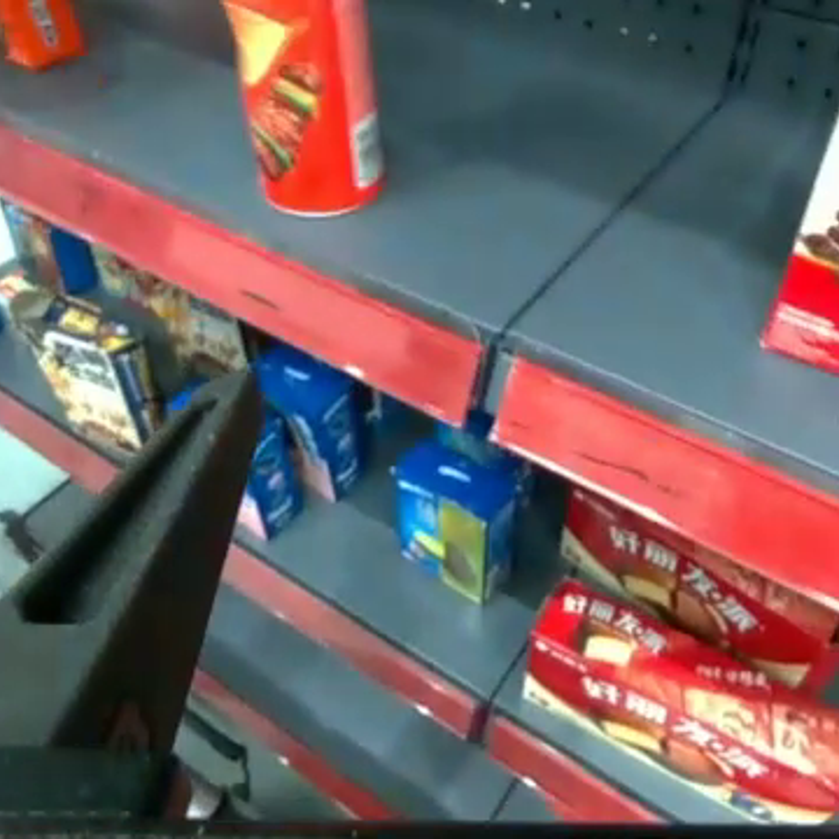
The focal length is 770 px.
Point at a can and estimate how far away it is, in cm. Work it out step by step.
Position in the image: (299, 36)
Opposite edges: (246, 111), (373, 97)
Size in the image = √((373 - 246)² + (111 - 97)²) = 128 px
Physical size ≈ 6.0 cm
Distance = focal length × physical size / size in the image = 770 × 6.0 / 128 = 36.1 cm
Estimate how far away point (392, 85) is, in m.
0.499
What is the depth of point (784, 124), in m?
0.477
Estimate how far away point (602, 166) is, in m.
0.438
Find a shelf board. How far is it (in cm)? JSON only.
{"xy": [686, 420], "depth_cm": 31.1}
